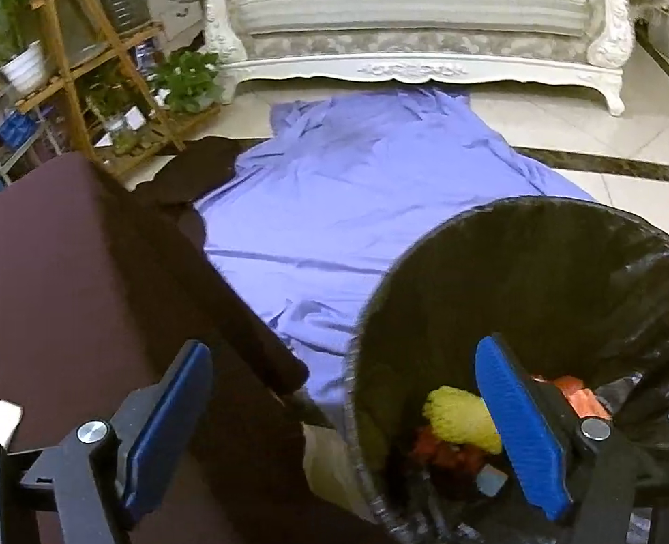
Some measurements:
**Question:** In this image, which is closer: point (258, 129) or point (44, 205)?
[1] point (258, 129)
[2] point (44, 205)
**Answer:** [2] point (44, 205)

**Question:** is point (425, 100) more distant from the lens than point (536, 370)
[1] Yes
[2] No
**Answer:** [1] Yes

**Question:** Is point (239, 203) nearer to the point the photo was taken from than point (376, 454)?
[1] Yes
[2] No
**Answer:** [2] No

**Question:** dist point (376, 454) to point (425, 100)?
[1] 1387mm
[2] 762mm
[3] 4593mm
[4] 2524mm
**Answer:** [1] 1387mm

**Question:** From where this photo was taken, how far away is point (199, 383)?
[1] 99mm
[2] 65mm
**Answer:** [1] 99mm

**Question:** Let me check the distance from point (44, 205) to point (536, 370).
[1] 838mm
[2] 435mm
[3] 1616mm
[4] 3115mm
**Answer:** [2] 435mm

